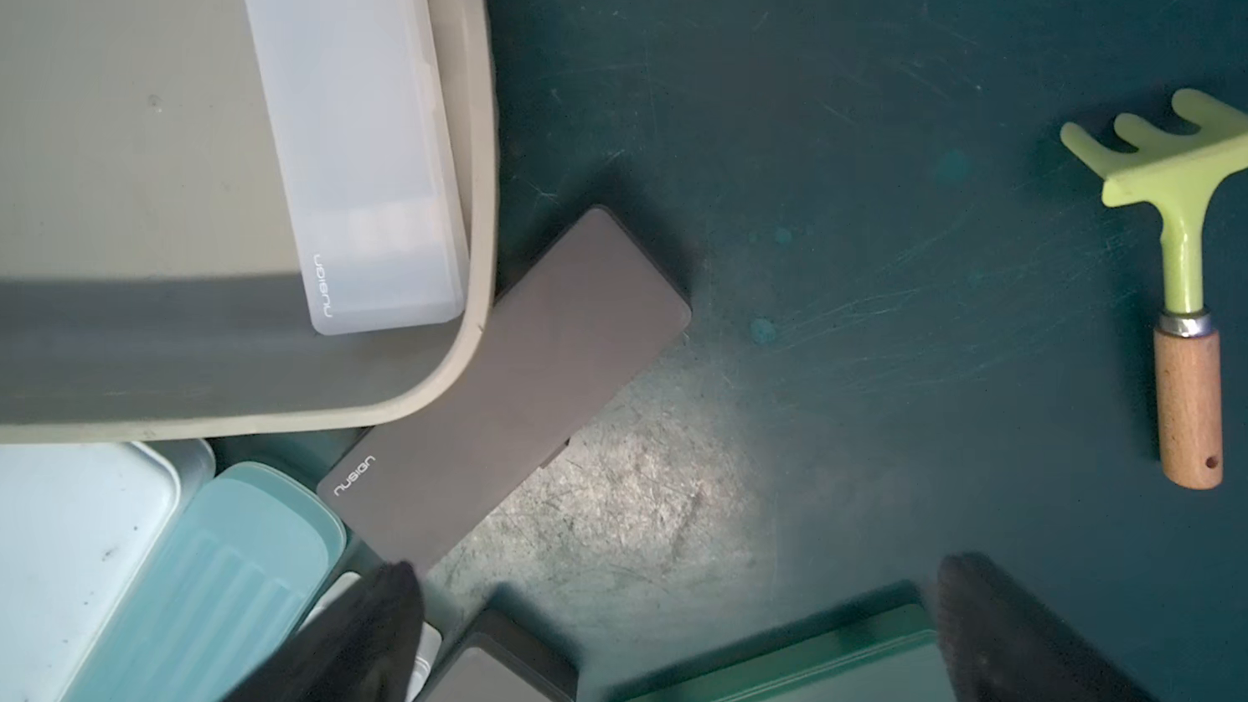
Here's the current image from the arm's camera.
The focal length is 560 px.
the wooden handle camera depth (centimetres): 26.5
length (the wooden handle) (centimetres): 7.6
